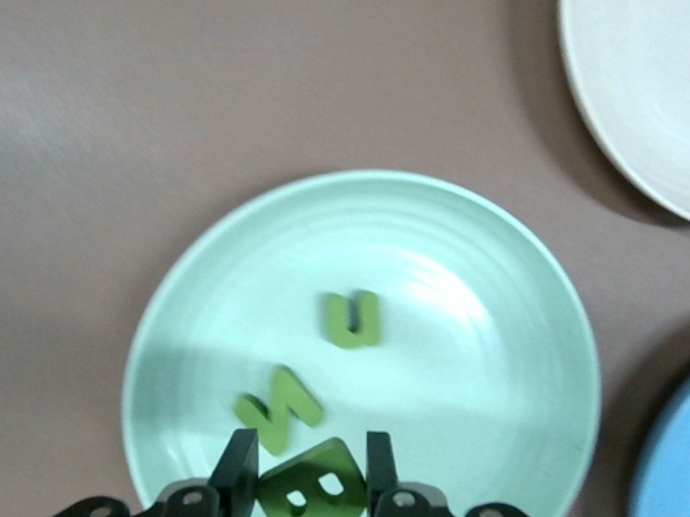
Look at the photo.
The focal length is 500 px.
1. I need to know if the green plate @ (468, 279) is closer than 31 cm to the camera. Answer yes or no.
Yes
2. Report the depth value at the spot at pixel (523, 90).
23.0 cm
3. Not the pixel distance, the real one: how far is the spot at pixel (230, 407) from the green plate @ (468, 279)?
11.9 cm
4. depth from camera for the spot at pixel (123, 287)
21.4 cm
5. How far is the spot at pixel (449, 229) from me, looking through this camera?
21.4 cm
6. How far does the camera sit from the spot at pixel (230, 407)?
21.7 cm
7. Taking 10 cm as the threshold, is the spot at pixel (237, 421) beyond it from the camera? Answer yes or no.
Yes
